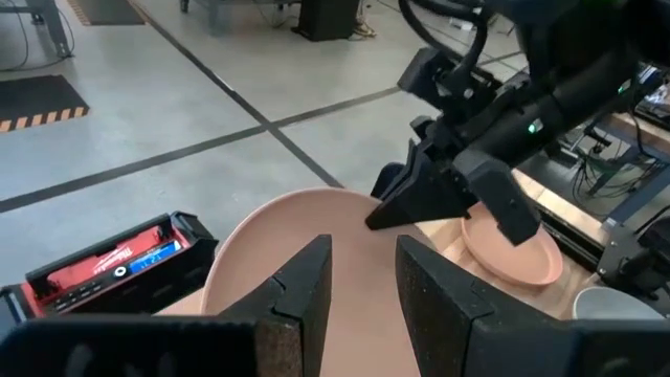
In this picture, how far from the camera is the spot at pixel (175, 226)?
(A) 1.02 meters
(B) 0.71 meters
A
Please tell me the depth of the spot at pixel (67, 242) as seen from the camera.
(A) 1.34 meters
(B) 3.13 meters
(C) 2.05 meters
A
Estimate the distance between the camera and the spot at pixel (120, 303).
(A) 0.44 meters
(B) 0.10 meters
(C) 0.91 meters
(D) 0.21 meters
C
